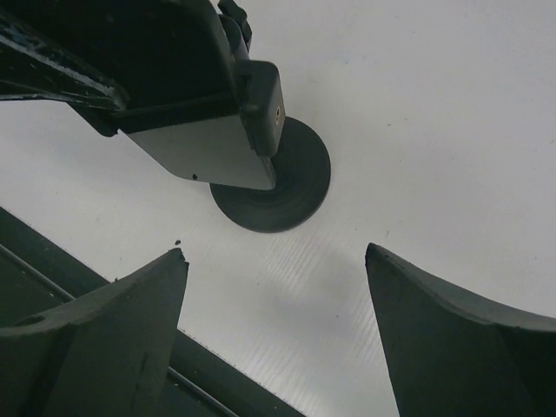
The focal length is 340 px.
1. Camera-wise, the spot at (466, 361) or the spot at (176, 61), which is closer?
The spot at (466, 361) is closest.
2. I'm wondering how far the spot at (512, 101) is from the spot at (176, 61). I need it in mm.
Best guess: 317 millimetres.
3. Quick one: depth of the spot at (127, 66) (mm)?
Estimated at 111 millimetres.
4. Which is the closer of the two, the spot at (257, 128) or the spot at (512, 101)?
the spot at (257, 128)
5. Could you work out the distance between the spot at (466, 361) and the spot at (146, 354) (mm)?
It's about 87 millimetres.
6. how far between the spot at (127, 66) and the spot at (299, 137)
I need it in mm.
Straight line: 208 millimetres.
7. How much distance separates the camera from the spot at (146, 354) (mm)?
I'd estimate 104 millimetres.
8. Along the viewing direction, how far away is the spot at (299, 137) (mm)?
The camera is 307 millimetres from the spot at (299, 137).
